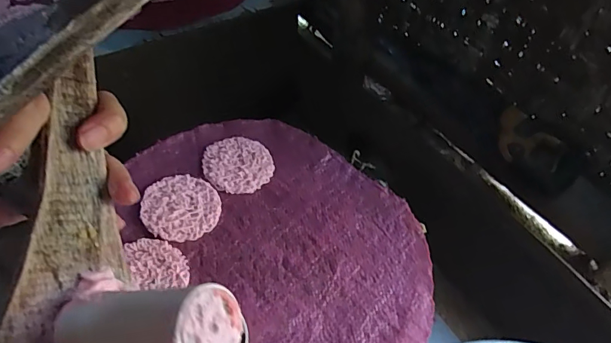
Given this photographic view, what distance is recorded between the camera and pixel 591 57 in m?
0.578

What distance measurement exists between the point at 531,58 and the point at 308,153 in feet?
1.222

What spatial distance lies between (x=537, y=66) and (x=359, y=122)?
313 mm

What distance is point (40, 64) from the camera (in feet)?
0.628

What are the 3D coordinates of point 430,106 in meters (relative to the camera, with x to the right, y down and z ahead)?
(0.233, -0.122, 0.825)

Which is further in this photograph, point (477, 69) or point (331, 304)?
point (477, 69)

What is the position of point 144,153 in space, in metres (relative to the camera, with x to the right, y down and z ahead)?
(-0.187, -0.020, 0.515)

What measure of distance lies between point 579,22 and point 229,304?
0.608m

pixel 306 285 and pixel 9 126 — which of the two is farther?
pixel 306 285

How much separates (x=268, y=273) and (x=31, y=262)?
0.260 meters

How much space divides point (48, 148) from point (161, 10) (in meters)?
0.525

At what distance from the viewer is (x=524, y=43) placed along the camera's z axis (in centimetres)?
64.7

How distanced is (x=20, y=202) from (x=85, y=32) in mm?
96

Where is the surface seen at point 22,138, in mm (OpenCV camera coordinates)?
(-128, -15, 201)

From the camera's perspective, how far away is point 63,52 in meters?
0.198

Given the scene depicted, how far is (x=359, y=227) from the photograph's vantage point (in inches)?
18.77

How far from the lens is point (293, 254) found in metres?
0.452

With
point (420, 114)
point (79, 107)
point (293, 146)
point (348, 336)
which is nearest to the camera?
point (79, 107)

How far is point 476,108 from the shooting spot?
2.461 feet

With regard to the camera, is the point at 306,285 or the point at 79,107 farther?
the point at 306,285

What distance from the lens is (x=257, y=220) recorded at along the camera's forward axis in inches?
18.75

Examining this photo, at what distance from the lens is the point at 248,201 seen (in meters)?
0.493

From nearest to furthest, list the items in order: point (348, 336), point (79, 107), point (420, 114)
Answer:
point (79, 107) → point (348, 336) → point (420, 114)
